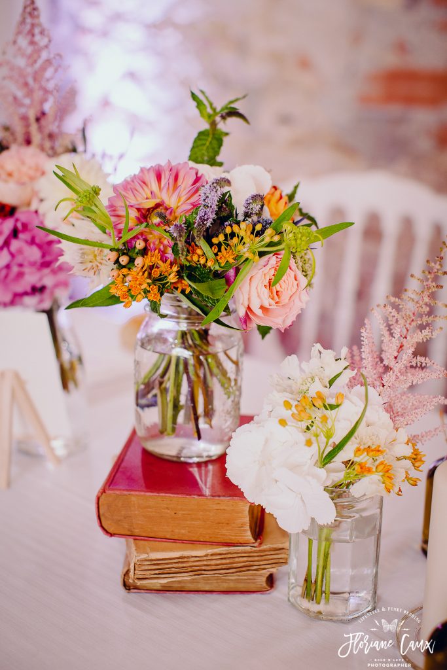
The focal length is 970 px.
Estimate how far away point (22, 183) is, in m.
0.88
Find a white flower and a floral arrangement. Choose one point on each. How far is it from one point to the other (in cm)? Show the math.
White flower: at (280, 474), depth ≈ 64.2 cm
Floral arrangement: at (192, 254), depth ≈ 70.1 cm
Difference in the image plane ≈ 16.1 cm
Depth difference = 70.1 − 64.2 = 5.9 cm
Distance = √(difference in the image plane² + depth difference²) = √(16.1² + 5.9²) = 17.1 cm
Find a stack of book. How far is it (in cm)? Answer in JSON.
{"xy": [186, 526], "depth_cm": 73.4}
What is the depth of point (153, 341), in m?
0.79
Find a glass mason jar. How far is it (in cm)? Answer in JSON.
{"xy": [186, 383], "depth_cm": 78.8}
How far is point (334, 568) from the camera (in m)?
0.70
